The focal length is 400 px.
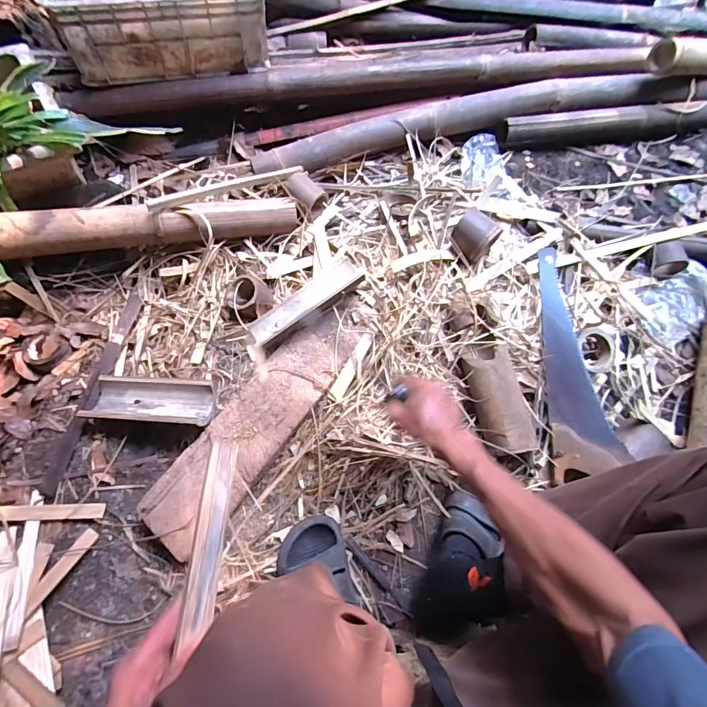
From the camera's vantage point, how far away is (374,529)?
2.192 ft

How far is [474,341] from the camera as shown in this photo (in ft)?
2.404

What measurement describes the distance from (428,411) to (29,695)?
669mm

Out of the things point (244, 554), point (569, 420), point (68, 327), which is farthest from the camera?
point (68, 327)

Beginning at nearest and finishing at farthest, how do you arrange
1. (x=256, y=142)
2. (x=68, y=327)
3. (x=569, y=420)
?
(x=569, y=420)
(x=68, y=327)
(x=256, y=142)

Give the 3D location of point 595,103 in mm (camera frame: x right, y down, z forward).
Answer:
(604, -623, 994)

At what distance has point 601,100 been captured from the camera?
0.994m

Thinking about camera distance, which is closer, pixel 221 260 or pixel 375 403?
pixel 375 403

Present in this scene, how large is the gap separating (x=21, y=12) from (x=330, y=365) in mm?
1064

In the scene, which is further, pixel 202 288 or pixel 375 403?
pixel 202 288

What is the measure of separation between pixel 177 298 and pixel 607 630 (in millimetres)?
821

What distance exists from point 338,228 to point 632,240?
0.633 m

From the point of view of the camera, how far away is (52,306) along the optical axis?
797mm

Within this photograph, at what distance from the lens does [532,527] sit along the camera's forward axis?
38.8cm

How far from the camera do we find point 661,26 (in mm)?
1015

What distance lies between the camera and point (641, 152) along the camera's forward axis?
100.2cm

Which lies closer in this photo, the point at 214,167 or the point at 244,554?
the point at 244,554

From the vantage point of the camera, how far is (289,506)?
26.46 inches

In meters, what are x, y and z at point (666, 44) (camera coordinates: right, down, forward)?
(0.691, -0.682, 0.880)

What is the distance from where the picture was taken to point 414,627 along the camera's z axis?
61.6 cm

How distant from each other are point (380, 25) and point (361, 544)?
4.025ft

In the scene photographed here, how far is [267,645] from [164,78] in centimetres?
107.0

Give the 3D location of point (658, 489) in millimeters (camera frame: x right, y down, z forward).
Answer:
(295, 132, 386)
